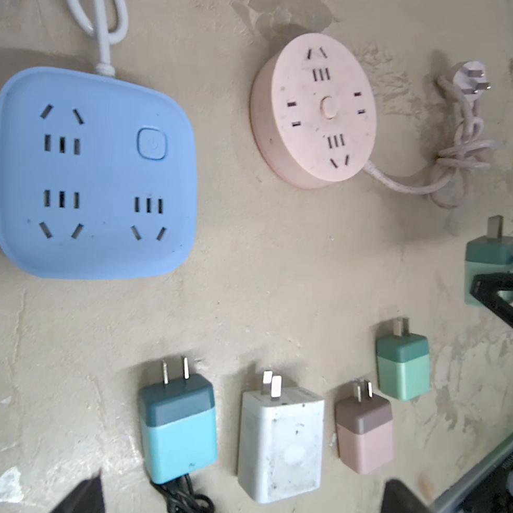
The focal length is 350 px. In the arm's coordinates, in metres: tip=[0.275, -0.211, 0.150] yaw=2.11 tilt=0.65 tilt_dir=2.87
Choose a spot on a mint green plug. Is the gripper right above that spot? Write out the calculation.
Mint green plug: pixel (404, 350)
Spot straight below the gripper: (140, 335)
Gap right in the image ≈ 0.216 m
Gap up in the image ≈ -0.035 m
Image right, in the arm's axes = (cos(yaw), sin(yaw)) = (cos(2.11), sin(2.11)) = (-0.513, 0.858)
Image up, in the arm's axes = (-sin(yaw), cos(yaw)) = (-0.858, -0.513)
Move = gap right * image right + gap up * image up = 0.216 * (-0.513, 0.858) + (-0.035) * (-0.858, -0.513) = (-0.081, 0.203) m
Goal = tip + move = (0.275, -0.211) + (-0.081, 0.203) = (0.194, -0.008) m
Distance to move = sqrt((-0.081)^2 + 0.203^2) = 0.219 m
Lined up (within 0.02 m)? 0.219 >= 0.02, so no
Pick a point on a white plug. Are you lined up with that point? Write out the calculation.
White plug: pixel (282, 413)
Spot straight below the gripper: (140, 335)
Gap right in the image ≈ 0.085 m
Gap up in the image ≈ -0.053 m
Image right, in the arm's axes = (cos(yaw), sin(yaw)) = (cos(2.11), sin(2.11)) = (-0.513, 0.858)
Image up, in the arm's axes = (-sin(yaw), cos(yaw)) = (-0.858, -0.513)
Move = gap right * image right + gap up * image up = 0.085 * (-0.513, 0.858) + (-0.053) * (-0.858, -0.513) = (0.002, 0.100) m
Goal = tip + move = (0.275, -0.211) + (0.002, 0.100) = (0.277, -0.111) m
Distance to move = sqrt(0.002^2 + 0.100^2) = 0.100 m
Lined up (within 0.02 m)? 0.100 >= 0.02, so no
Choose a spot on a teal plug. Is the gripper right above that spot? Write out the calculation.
Teal plug: pixel (174, 404)
Spot straight below the gripper: (140, 335)
Gap right in the image ≈ 0.015 m
Gap up in the image ≈ -0.035 m
Image right, in the arm's axes = (cos(yaw), sin(yaw)) = (cos(2.11), sin(2.11)) = (-0.513, 0.858)
Image up, in the arm's axes = (-sin(yaw), cos(yaw)) = (-0.858, -0.513)
Move = gap right * image right + gap up * image up = 0.015 * (-0.513, 0.858) + (-0.035) * (-0.858, -0.513) = (0.022, 0.031) m
Goal = tip + move = (0.275, -0.211) + (0.022, 0.031) = (0.297, -0.180) m
Distance to move = sqrt(0.022^2 + 0.031^2) = 0.038 m
Lined up (within 0.02 m)? 0.038 >= 0.02, so no
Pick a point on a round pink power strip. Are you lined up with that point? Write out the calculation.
Round pink power strip: pixel (313, 120)
Spot straight below the gripper: (140, 335)
Gap right in the image ≈ 0.119 m
Gap up in the image ≈ 0.134 m
Image right, in the arm's axes = (cos(yaw), sin(yaw)) = (cos(2.11), sin(2.11)) = (-0.513, 0.858)
Image up, in the arm's axes = (-sin(yaw), cos(yaw)) = (-0.858, -0.513)
Move = gap right * image right + gap up * image up = 0.119 * (-0.513, 0.858) + 0.134 * (-0.858, -0.513) = (-0.176, 0.033) m
Goal = tip + move = (0.275, -0.211) + (-0.176, 0.033) = (0.099, -0.178) m
Distance to move = sqrt((-0.176)^2 + 0.033^2) = 0.179 m
Lined up (within 0.02 m)? 0.179 >= 0.02, so no
